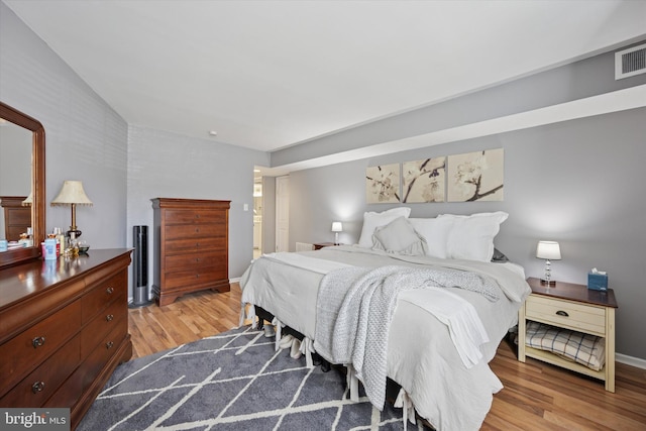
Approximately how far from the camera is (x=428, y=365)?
4.25 ft

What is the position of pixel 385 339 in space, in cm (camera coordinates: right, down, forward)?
(34, 68, 149)

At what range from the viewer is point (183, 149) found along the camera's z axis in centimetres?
426

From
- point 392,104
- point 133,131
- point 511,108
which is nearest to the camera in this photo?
point 511,108

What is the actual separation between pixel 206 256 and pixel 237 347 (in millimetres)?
1906

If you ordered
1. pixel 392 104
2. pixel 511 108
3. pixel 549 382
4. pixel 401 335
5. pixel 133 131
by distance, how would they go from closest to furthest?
pixel 401 335, pixel 549 382, pixel 511 108, pixel 392 104, pixel 133 131

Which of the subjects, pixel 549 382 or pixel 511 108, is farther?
pixel 511 108

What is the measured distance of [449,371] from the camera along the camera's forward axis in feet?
4.16

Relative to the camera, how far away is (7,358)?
100cm

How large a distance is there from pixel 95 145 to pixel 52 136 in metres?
0.78

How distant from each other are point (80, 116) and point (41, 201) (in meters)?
1.09

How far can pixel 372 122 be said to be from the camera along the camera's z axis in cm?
368

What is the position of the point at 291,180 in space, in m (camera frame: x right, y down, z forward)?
(-0.68, -0.76, 5.84)

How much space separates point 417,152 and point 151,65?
3074 mm

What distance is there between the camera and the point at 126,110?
3293mm

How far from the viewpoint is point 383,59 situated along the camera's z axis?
7.11ft

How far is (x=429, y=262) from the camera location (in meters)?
2.50

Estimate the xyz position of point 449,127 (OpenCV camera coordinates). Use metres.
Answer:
(1.36, -0.94, 2.93)

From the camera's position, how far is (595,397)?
1857mm

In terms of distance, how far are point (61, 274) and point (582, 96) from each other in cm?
373

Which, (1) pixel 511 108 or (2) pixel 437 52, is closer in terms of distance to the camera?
(2) pixel 437 52

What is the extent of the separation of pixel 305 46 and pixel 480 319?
216 cm

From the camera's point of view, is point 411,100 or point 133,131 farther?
point 133,131
